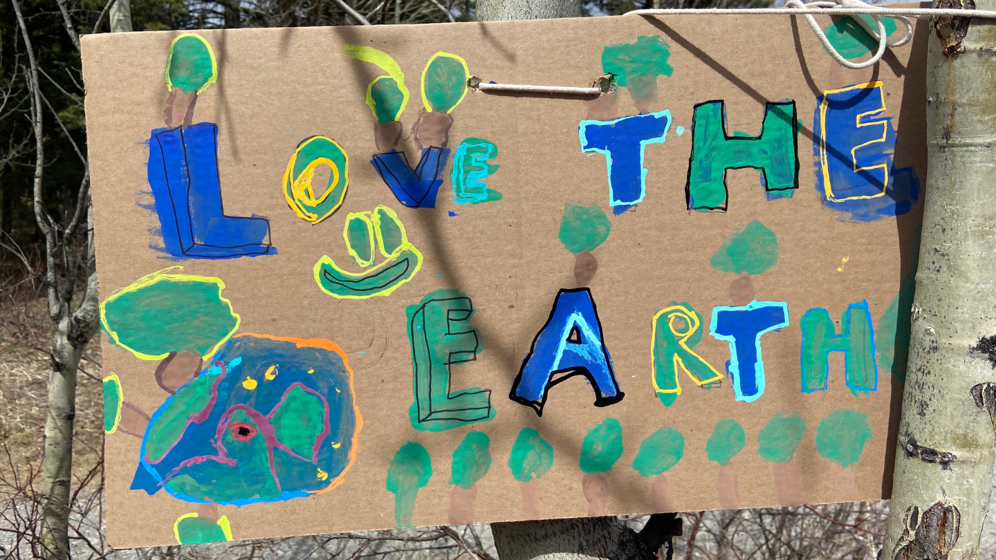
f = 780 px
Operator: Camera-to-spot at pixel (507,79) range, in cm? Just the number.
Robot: 60.6
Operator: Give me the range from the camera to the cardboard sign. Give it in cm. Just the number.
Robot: 61.7
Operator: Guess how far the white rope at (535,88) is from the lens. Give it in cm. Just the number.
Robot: 60.5
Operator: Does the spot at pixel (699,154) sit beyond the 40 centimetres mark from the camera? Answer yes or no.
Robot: yes
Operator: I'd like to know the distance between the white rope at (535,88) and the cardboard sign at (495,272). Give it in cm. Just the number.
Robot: 14.7
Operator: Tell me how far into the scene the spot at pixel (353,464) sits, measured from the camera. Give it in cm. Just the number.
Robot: 62.6
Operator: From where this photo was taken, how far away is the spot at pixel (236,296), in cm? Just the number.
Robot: 60.7
